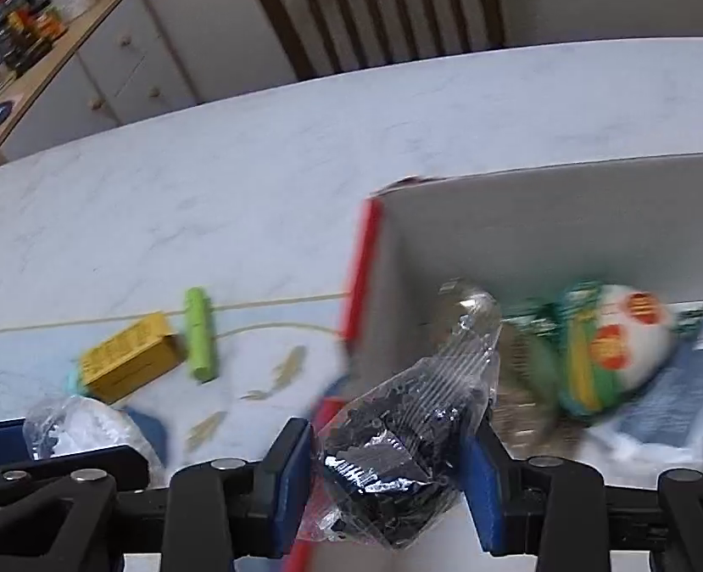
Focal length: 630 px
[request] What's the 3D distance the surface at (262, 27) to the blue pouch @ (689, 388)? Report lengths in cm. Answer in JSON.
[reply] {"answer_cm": 127.2}
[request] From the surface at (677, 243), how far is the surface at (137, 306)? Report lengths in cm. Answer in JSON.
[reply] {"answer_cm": 40.9}
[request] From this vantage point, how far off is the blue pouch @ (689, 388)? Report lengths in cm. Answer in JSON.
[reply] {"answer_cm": 25.5}
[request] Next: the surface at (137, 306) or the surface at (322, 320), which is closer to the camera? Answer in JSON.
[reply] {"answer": "surface at (322, 320)"}
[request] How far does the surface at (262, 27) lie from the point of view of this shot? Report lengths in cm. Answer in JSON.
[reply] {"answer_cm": 131.2}
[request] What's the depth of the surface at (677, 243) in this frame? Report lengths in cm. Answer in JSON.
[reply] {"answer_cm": 31.3}
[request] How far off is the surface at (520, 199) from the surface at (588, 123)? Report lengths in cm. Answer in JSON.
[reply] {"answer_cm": 21.3}
